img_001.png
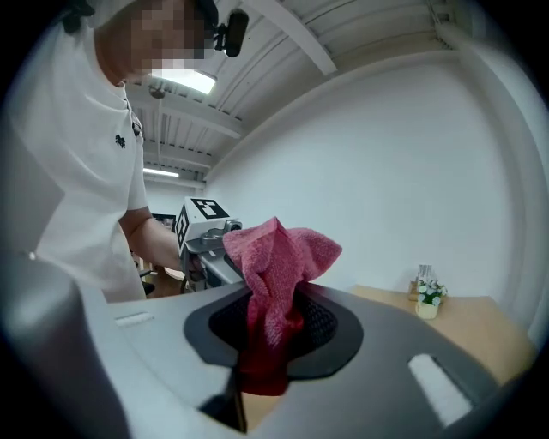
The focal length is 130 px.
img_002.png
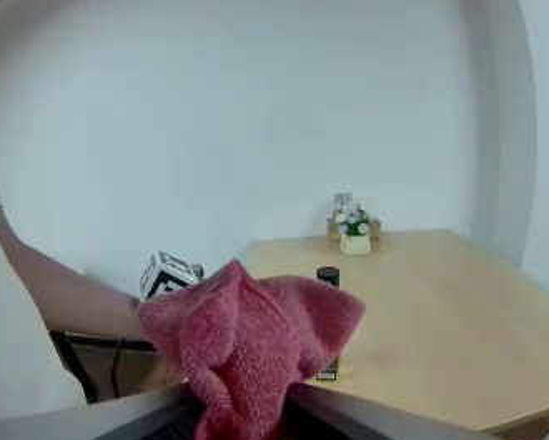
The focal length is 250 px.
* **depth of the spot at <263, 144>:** 1.1 meters.
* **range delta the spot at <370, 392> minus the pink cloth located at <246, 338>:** 0.3 meters.
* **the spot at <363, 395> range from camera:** 0.3 meters.
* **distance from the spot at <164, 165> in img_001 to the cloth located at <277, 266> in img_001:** 5.4 meters.
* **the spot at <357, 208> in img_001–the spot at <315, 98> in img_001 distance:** 1.3 meters.
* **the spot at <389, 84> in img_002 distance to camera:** 1.0 meters.
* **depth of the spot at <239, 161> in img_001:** 2.2 meters.
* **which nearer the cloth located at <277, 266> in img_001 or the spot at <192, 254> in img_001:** The cloth located at <277, 266> in img_001.
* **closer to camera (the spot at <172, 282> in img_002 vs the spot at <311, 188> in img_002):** The spot at <172, 282> in img_002.
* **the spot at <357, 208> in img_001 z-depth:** 0.8 meters.
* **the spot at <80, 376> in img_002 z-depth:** 1.1 meters.
